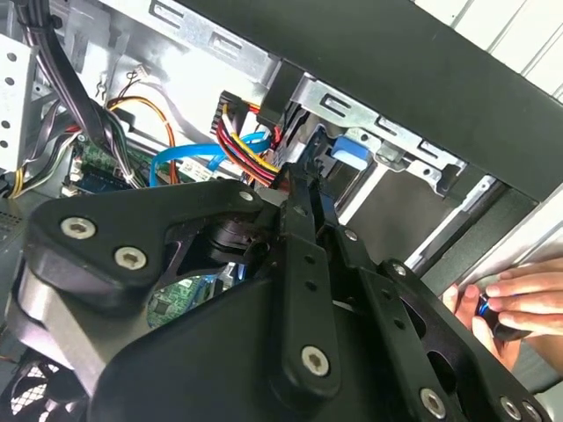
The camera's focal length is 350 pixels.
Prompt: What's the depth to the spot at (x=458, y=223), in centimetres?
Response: 16.6 centimetres

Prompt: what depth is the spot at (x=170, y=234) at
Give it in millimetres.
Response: 84 millimetres

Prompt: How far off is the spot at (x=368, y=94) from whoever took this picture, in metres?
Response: 0.131 metres

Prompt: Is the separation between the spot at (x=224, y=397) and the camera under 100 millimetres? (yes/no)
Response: yes

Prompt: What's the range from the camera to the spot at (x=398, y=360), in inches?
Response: 2.8 inches

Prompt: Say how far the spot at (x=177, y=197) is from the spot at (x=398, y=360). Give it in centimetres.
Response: 6.6 centimetres

